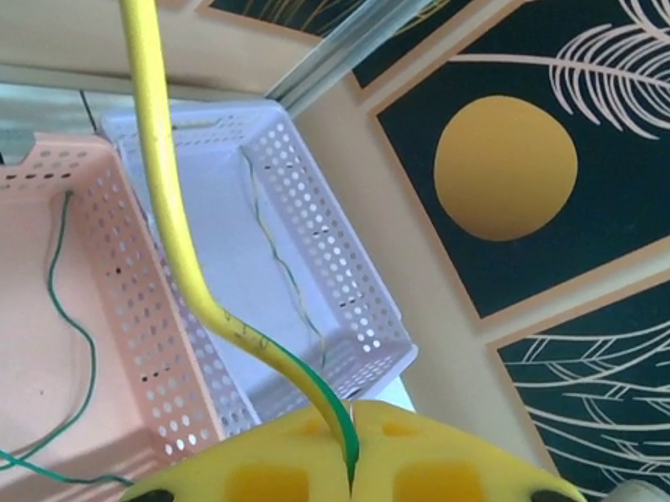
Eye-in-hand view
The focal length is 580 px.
Is it the pink basket at (159, 330) or the point at (385, 463) that's farther from the camera?
=> pink basket at (159, 330)
Out of the point at (539, 492) and the point at (553, 54), which is closer in?
=> point at (539, 492)
How far is the point at (481, 401) from where the picture was taken? Answer in inches. A rough figure will do.
=> 30
What's the range from the camera to the point at (621, 112)? Answer in inches. A rough figure will do.
=> 24
At what distance from the camera does the point at (273, 6) appear? Answer in inches. A rough figure will do.
=> 26
Less than 50 in between the lens and the point at (595, 348)? (Y/N)
=> Y
